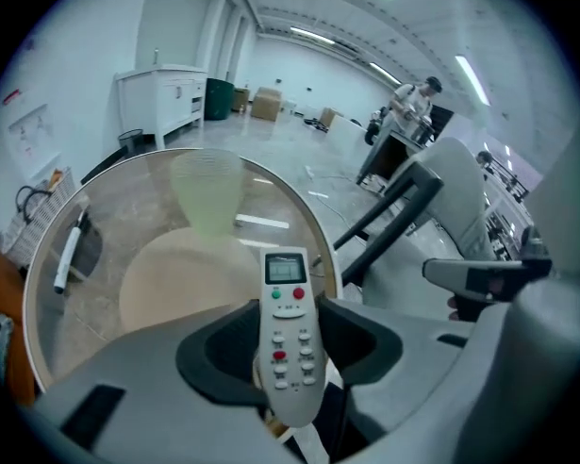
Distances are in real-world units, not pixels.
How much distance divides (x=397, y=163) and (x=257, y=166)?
74.42 inches

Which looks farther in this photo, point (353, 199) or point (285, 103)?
point (285, 103)

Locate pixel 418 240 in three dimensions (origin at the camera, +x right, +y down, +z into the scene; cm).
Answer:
(147.6, 9.9, 131.5)

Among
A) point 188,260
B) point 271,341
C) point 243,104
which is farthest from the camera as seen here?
point 243,104

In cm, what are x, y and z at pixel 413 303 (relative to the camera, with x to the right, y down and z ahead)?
(26.4, 15.2, 22.8)

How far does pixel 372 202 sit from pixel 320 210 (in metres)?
0.850

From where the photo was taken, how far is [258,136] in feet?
5.864

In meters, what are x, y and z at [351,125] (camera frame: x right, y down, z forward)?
(1.137, -1.976, 2.174)

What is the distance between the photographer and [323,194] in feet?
4.033

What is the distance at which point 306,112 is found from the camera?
443.7 centimetres

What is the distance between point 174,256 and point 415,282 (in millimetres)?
682

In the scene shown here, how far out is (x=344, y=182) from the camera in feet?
5.128

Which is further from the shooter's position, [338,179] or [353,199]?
[338,179]

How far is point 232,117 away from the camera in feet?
7.248

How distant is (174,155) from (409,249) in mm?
734

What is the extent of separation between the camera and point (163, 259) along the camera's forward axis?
1.162 ft

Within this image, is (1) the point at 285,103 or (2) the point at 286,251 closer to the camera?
(2) the point at 286,251

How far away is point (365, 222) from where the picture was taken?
371 millimetres

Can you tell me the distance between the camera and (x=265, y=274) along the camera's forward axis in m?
0.103

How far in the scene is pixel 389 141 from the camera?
48.32 inches

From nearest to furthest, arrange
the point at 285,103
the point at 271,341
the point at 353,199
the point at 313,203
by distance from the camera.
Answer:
the point at 271,341, the point at 313,203, the point at 353,199, the point at 285,103

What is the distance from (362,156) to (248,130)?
195.1 centimetres

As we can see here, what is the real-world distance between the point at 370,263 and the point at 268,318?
9.37 inches
